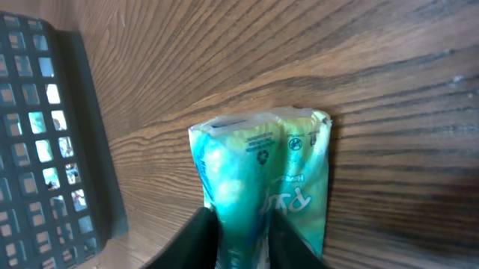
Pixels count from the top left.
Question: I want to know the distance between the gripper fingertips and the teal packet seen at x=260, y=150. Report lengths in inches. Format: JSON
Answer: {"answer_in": 1.3}

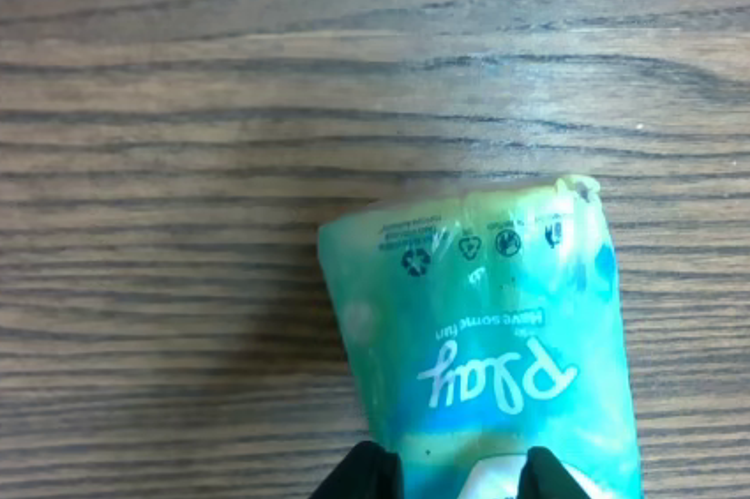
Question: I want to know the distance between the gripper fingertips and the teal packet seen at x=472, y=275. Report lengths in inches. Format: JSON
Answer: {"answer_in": 1.3}

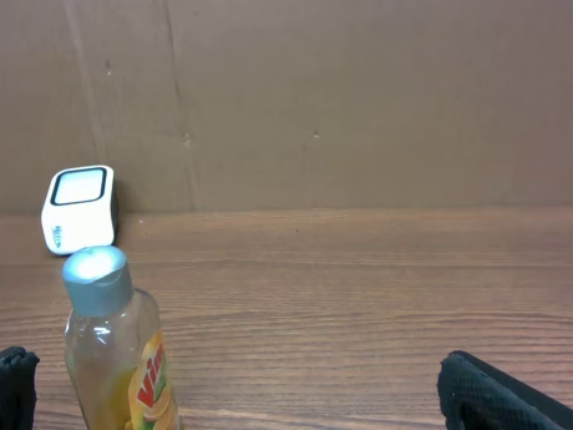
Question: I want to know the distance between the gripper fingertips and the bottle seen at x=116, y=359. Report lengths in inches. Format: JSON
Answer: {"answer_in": 5.1}

